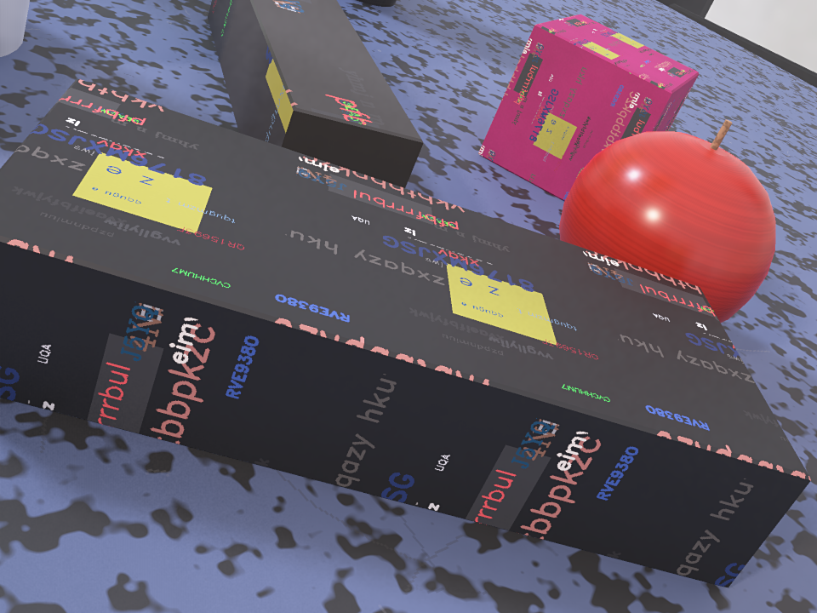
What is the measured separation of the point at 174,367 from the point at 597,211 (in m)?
0.167

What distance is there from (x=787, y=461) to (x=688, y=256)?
0.096m

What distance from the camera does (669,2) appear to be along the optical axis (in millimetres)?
3225

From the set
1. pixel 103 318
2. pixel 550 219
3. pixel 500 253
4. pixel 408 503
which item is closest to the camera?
pixel 103 318

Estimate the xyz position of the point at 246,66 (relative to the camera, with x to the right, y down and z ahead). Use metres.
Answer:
(-0.062, -0.092, 0.364)

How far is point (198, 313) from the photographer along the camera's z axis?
19.0 cm

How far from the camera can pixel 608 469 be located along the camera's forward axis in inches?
8.46

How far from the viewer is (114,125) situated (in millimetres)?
238

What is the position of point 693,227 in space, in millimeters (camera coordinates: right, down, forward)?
(90, -25, 300)

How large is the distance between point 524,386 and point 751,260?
0.451 feet

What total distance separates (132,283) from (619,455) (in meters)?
0.111

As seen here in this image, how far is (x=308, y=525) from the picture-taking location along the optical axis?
202mm

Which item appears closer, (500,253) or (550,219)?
(500,253)

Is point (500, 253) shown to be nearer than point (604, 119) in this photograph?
Yes

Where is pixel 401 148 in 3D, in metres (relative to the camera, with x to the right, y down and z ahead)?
(-0.002, -0.052, 0.312)

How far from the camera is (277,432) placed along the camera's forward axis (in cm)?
20.7

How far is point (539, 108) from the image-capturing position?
1.374ft

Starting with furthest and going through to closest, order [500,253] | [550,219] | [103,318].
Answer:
[550,219] → [500,253] → [103,318]

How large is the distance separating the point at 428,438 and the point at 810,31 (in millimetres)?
5065

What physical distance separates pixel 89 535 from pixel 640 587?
12.6 centimetres

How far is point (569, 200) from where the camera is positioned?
331 mm

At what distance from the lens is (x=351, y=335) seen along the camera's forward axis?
197 mm
